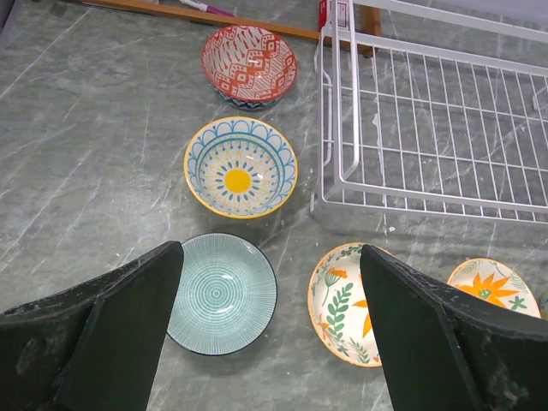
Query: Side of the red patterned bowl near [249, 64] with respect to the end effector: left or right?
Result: left
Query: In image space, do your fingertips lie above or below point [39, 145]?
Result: below
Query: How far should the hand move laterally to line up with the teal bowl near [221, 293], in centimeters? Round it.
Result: 6 cm to the left
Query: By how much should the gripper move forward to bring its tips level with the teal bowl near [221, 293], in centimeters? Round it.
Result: approx. 8 cm
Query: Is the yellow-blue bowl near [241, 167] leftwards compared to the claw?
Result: yes
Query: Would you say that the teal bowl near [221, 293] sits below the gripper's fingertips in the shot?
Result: yes
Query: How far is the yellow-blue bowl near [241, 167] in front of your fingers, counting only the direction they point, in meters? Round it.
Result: approx. 0.22 m
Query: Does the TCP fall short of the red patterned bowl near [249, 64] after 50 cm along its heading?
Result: no
